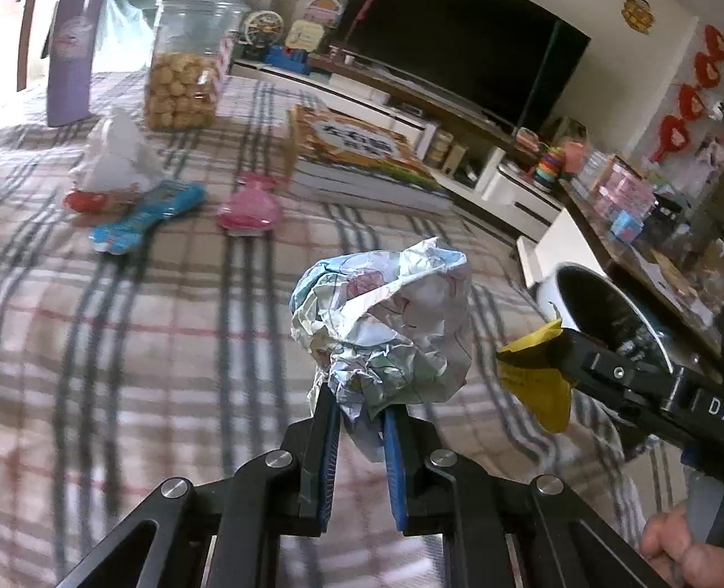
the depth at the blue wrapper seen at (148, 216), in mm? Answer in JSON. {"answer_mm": 197}
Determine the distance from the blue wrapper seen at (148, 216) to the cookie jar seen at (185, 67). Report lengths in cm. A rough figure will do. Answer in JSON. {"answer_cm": 21}
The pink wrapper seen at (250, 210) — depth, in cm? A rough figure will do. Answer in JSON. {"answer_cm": 23}
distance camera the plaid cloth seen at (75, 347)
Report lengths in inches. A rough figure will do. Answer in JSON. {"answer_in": 5}
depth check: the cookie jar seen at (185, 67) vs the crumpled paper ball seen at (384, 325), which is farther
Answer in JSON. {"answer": "cookie jar"}
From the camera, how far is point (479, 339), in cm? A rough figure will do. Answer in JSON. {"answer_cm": 23}
